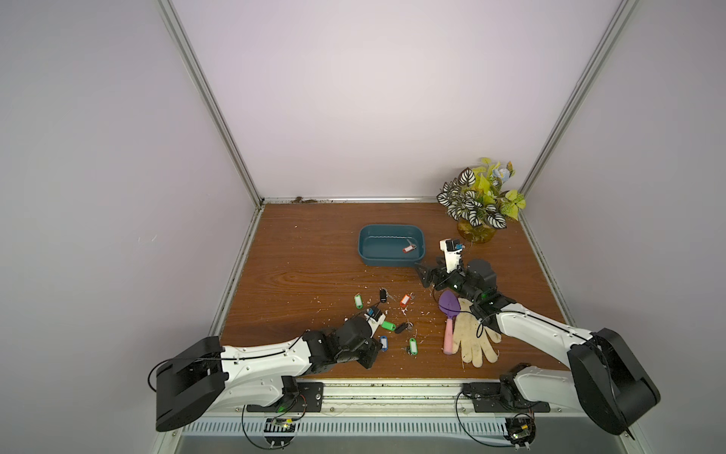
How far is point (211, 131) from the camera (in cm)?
96.9
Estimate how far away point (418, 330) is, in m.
0.87
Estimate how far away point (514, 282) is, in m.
0.99
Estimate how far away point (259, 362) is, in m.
0.50
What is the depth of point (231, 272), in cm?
107.4
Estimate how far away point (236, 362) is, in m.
0.47
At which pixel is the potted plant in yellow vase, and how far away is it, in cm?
(477, 199), 90.6 cm
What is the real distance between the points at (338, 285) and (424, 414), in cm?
46.2
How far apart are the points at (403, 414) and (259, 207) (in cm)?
99.6
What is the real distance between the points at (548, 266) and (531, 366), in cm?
55.1
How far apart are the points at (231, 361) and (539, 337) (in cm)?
56.4
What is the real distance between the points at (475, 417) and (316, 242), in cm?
76.3
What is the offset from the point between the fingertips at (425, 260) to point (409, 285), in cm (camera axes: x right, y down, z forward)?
-3.2, 10.4, 12.6
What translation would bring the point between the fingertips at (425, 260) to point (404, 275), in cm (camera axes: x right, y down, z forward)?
-5.0, 7.4, 14.9
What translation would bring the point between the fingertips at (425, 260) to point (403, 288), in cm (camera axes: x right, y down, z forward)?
-5.6, 11.6, 11.6
